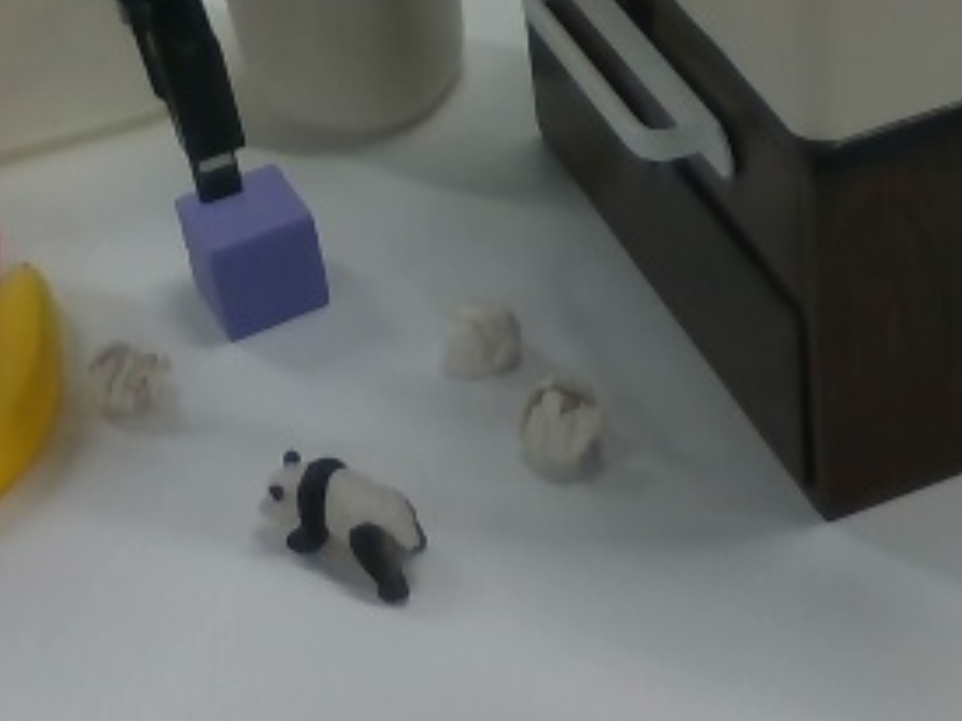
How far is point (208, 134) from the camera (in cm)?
96.0
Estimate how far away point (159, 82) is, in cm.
97.2
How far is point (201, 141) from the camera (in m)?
0.96
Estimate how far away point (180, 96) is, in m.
0.94
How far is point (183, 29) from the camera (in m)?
0.95
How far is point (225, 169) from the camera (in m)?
0.99
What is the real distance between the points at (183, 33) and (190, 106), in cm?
3.3
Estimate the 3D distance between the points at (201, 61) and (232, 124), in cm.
3.6
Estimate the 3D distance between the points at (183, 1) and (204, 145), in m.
0.07
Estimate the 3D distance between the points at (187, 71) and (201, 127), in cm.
4.4
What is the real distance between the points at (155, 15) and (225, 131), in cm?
6.1
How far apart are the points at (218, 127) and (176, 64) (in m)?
0.05
